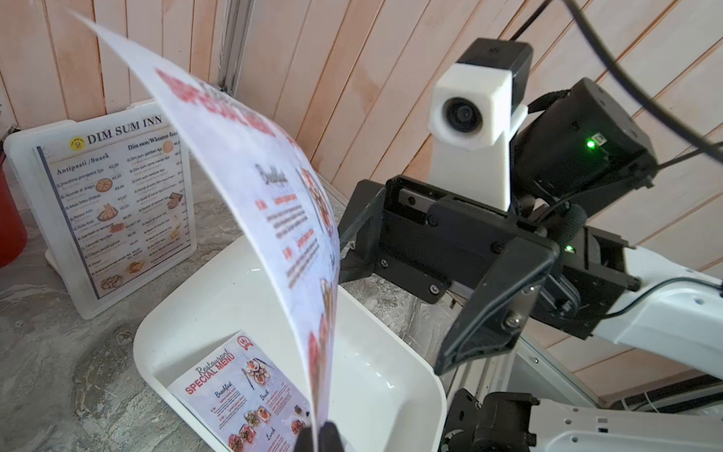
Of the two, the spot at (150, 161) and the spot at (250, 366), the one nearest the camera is the spot at (150, 161).
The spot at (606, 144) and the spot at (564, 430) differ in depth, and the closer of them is the spot at (606, 144).
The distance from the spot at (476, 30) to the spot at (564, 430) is 49.5 centimetres.
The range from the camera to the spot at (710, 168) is 51.3 centimetres.
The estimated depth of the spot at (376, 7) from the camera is 58.8 centimetres.
